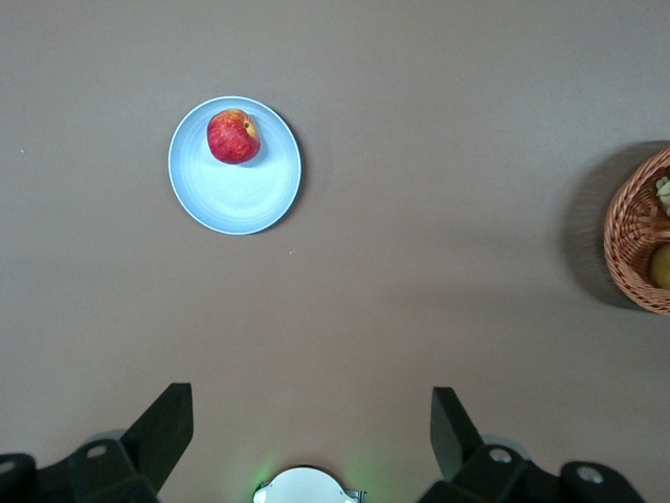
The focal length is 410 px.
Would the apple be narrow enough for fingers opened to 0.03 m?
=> no
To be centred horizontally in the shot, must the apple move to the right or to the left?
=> right
